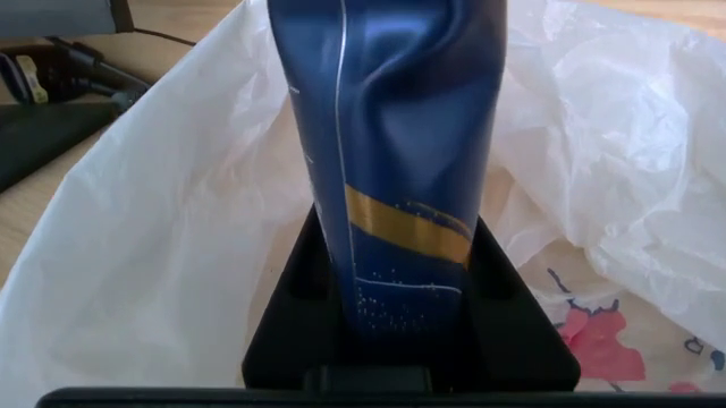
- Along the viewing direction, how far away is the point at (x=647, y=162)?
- 147 mm
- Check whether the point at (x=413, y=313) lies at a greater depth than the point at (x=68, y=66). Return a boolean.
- false
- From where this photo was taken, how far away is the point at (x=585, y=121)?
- 141 mm
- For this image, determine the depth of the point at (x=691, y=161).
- 143 mm
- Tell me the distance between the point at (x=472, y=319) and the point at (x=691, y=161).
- 137 mm
